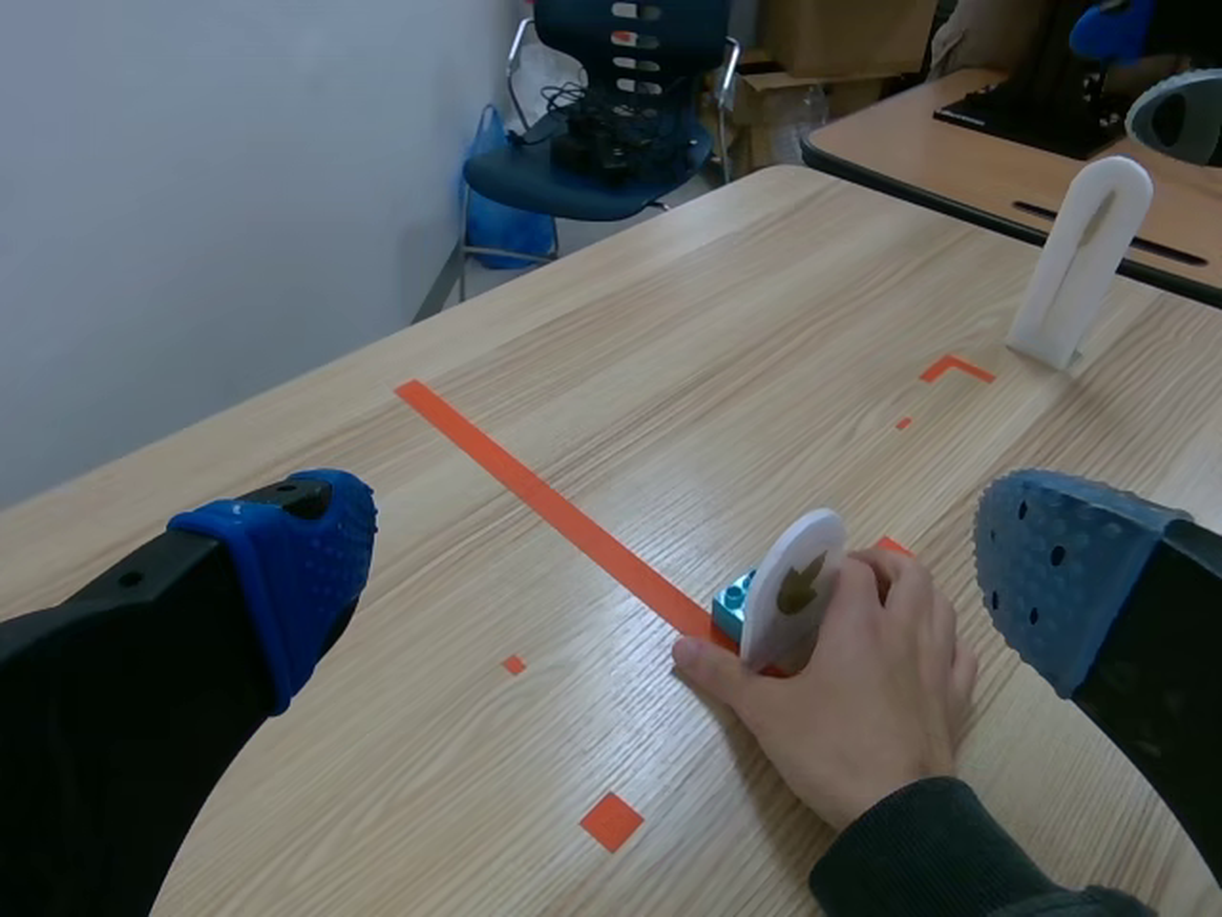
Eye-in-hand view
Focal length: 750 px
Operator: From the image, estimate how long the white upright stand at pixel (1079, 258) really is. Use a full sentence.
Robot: Measured along its longest side, the white upright stand at pixel (1079, 258) is about 5.8 inches.
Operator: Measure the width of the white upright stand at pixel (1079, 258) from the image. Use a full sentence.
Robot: A gripper closing on the white upright stand at pixel (1079, 258) needs an opening of about 1.9 inches.
